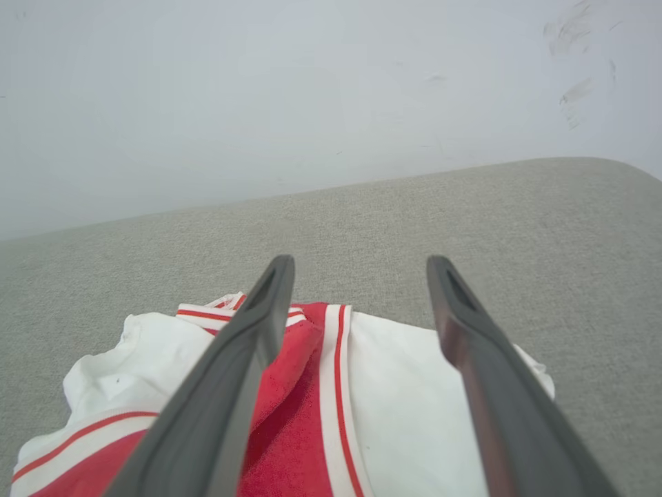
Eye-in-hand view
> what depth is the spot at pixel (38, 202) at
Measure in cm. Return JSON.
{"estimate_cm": 62.8}
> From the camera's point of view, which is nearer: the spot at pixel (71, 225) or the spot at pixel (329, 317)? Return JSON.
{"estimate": "spot at pixel (329, 317)"}
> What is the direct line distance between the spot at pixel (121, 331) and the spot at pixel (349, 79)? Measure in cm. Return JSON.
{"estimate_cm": 41.3}
